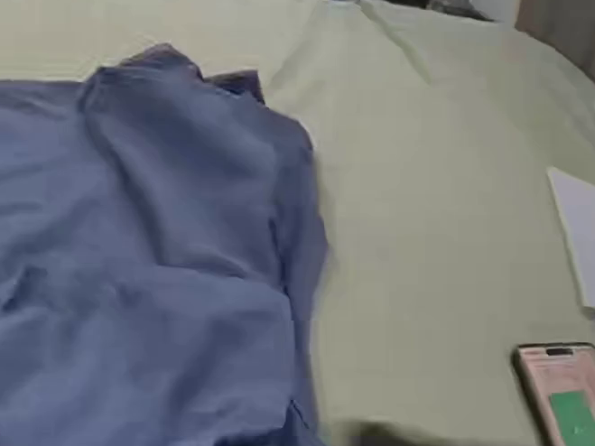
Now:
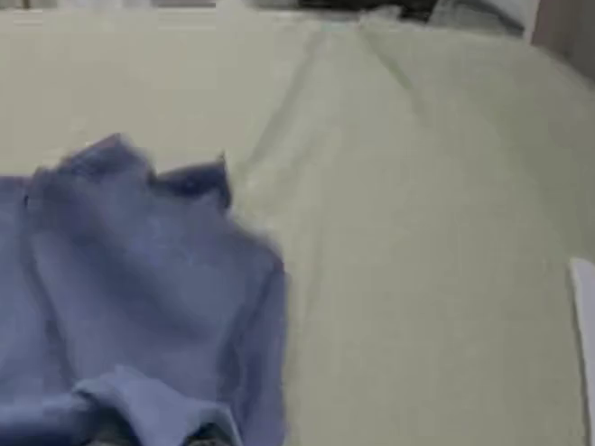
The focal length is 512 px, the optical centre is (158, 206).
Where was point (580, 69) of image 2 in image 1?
[557, 46]
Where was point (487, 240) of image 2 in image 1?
[476, 149]
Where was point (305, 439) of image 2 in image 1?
[343, 266]
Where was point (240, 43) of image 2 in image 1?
[253, 7]
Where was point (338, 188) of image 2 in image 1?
[348, 105]
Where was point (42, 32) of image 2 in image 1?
out of view
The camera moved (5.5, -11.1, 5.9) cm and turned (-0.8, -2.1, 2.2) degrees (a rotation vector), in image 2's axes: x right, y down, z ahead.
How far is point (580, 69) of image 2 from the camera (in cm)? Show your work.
Match in image 1: (557, 46)
Lens distortion: too large to triangulate
Depth by eye ≈ 66.8 cm
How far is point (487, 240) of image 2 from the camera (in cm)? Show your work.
Match in image 1: (476, 149)
Lens distortion: too large to triangulate
Depth by eye ≈ 40.3 cm
